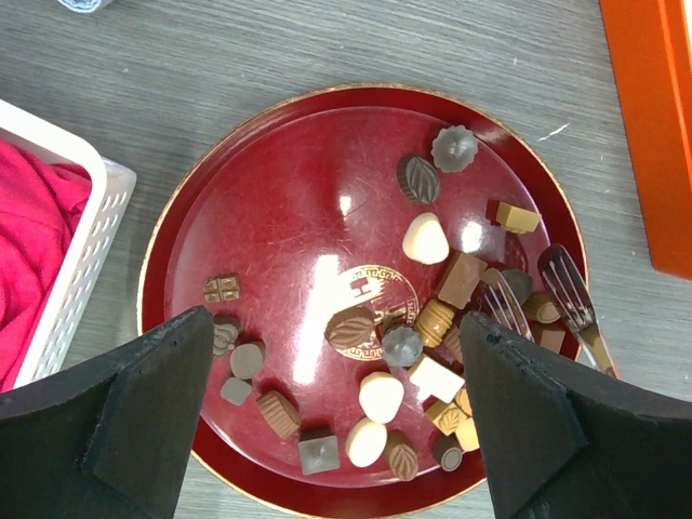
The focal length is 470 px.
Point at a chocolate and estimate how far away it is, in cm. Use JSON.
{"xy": [277, 410], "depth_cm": 31.5}
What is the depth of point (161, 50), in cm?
28.4
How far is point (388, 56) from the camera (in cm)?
30.1
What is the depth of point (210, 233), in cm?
30.7
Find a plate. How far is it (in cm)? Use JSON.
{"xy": [290, 213], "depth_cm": 31.1}
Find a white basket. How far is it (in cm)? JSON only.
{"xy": [20, 127], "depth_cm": 20.9}
